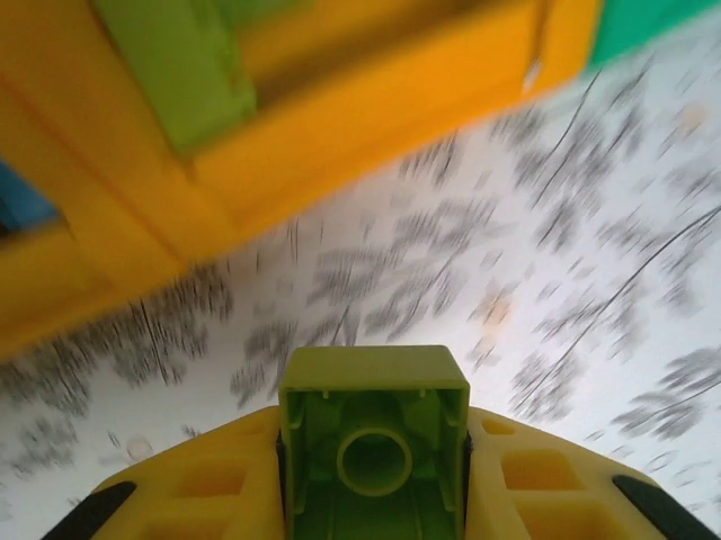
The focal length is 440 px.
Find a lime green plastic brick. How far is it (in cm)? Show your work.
Location: (374, 416)
Endpoints: (284, 443), (463, 443)
Apparent span = 463 − 284 = 179 px
Real span ≈ 3.0 cm
Distance from the camera = focal length × real span ÷ apparent span = 440 × 3.0 ÷ 179 = 7.4 cm
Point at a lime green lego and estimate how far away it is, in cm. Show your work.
Location: (178, 50)
Endpoints: (135, 78), (228, 27)
Apparent span = √((228 − 135)² + (78 − 27)²) = 106 px
Real span ≈ 2.6 cm
Distance from the camera = focal length × real span ÷ apparent span = 440 × 2.6 ÷ 106 = 10.8 cm
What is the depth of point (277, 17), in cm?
13.8
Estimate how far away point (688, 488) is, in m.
0.16
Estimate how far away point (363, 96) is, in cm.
10.3
